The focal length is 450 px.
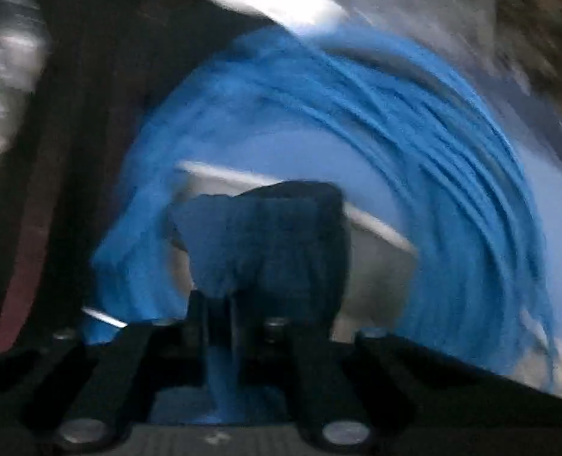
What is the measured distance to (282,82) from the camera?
271 millimetres

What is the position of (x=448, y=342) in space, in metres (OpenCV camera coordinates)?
(0.093, 0.063, 0.230)

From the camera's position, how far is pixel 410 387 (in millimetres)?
71

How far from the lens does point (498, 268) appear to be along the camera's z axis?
223 millimetres

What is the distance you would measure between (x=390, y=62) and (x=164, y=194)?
0.562 ft

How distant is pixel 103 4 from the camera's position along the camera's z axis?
306 mm

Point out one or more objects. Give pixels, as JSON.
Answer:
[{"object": "bright blue cable coil", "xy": [427, 125]}]

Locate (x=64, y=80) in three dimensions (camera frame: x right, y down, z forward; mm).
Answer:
(-147, -101, 270)

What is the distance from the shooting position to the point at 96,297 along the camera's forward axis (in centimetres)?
25.1

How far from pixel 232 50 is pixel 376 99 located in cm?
10.3

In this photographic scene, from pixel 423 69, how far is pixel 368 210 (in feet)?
0.32

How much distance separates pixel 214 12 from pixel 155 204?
14.6cm

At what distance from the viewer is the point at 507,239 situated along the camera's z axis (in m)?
0.23

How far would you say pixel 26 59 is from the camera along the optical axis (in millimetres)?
274

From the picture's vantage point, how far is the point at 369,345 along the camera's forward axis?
0.09 metres

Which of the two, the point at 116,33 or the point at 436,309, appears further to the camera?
the point at 116,33

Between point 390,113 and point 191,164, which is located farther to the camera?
point 191,164

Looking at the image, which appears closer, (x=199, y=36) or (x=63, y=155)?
(x=63, y=155)
